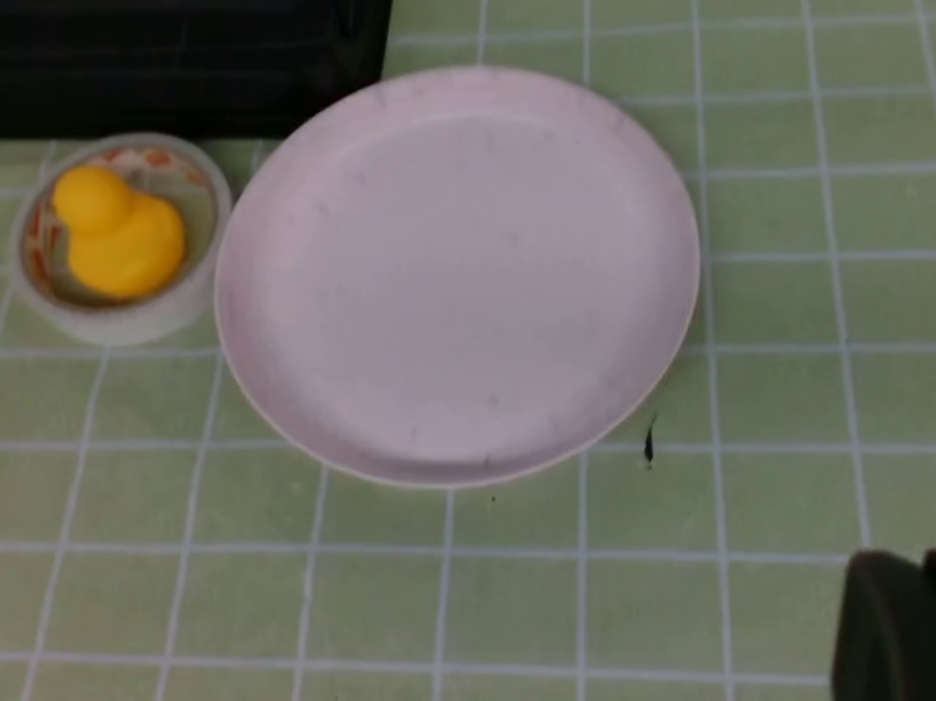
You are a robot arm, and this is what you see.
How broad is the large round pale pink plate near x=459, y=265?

19.1 centimetres

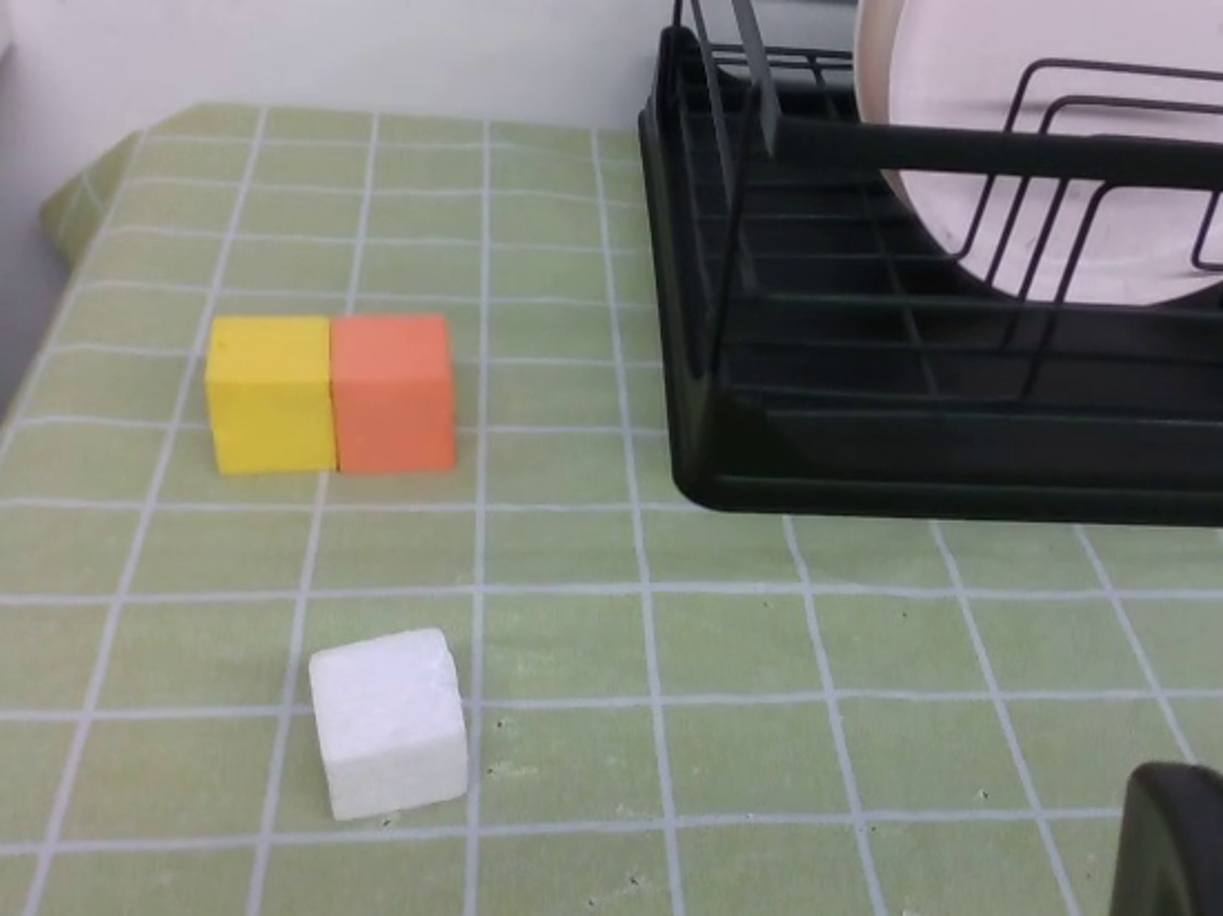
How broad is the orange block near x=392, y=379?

3.5 centimetres

